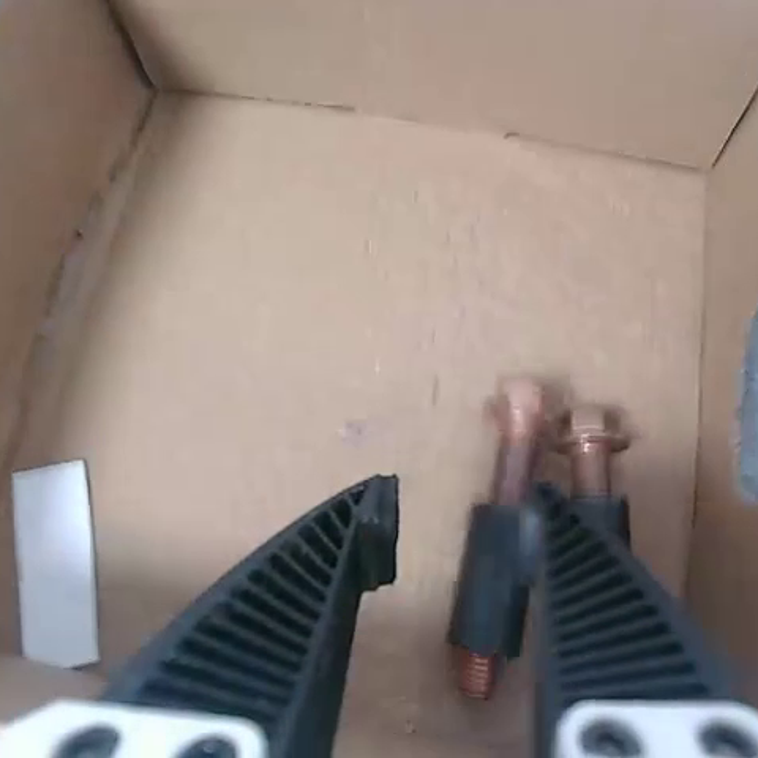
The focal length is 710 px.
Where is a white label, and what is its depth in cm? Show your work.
Pixel: (54, 559)
Edge pixels: (17, 567), (95, 562)
Span in pixels = √((95 - 17)² + (567 - 562)²) = 78 px
True span ≈ 1.9 cm
Distance = focal length · true span / span in pixels = 710 · 1.9 / 78 = 17.3 cm
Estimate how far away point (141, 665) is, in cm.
8.3
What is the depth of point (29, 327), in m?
0.185
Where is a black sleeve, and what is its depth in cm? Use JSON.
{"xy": [496, 556], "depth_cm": 16.9}
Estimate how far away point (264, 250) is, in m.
0.212
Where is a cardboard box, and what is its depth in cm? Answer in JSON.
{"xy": [332, 269], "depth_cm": 21.0}
